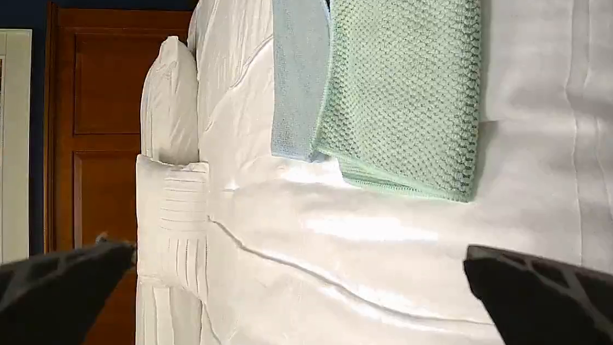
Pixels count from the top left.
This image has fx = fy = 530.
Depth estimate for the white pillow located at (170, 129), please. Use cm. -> Roughly 125.5 cm from the viewpoint.
